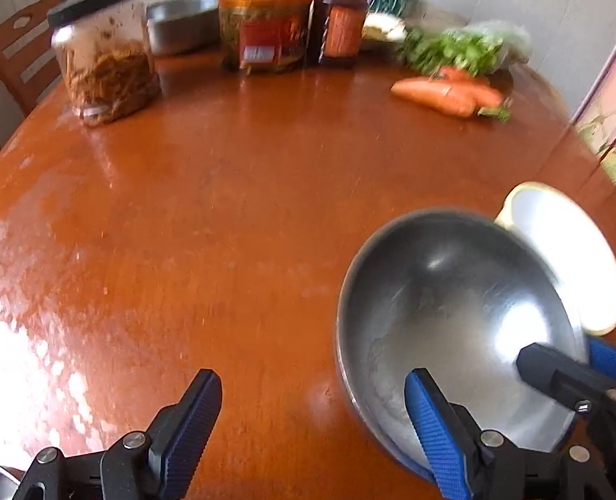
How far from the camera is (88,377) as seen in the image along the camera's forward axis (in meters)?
0.137

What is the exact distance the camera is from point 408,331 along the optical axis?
12.9cm

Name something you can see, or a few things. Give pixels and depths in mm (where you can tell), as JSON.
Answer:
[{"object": "steel basin", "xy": [181, 19]}, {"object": "steel bowl", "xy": [452, 310], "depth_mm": 135}, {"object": "red-lidded jar", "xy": [265, 27], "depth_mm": 272}, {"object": "sauce bottle", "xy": [340, 19], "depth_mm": 281}, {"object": "round wooden table", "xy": [212, 215], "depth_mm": 203}]

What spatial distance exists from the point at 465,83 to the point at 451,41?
81 mm

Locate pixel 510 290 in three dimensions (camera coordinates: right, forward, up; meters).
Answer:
(0.096, 0.133, -0.017)

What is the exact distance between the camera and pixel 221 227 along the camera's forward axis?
197 millimetres

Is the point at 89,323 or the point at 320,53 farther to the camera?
the point at 320,53

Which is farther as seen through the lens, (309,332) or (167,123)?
(167,123)

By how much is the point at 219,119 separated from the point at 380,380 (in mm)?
246

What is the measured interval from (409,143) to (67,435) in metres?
0.326

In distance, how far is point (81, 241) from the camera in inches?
7.27

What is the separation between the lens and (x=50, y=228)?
7.44 inches

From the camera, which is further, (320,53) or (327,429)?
(320,53)

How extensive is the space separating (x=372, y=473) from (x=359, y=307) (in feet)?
0.280

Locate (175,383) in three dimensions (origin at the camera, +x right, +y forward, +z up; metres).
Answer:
(-0.067, 0.142, -0.065)

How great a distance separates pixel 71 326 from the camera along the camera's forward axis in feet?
0.497

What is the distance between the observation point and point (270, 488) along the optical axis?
118 millimetres

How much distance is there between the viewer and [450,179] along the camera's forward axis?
0.245 m
